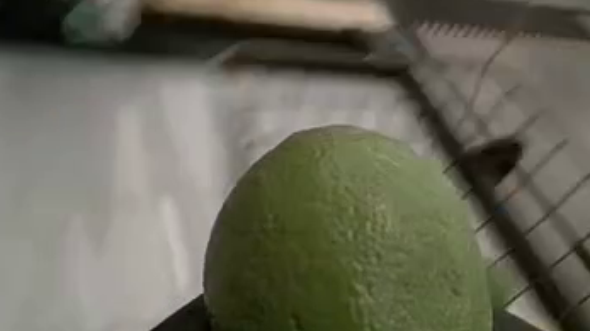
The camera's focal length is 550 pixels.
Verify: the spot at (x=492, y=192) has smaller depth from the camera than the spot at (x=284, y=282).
Nope

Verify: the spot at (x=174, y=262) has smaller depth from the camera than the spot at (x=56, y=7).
Yep

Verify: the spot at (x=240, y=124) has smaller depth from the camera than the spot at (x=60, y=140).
Nope

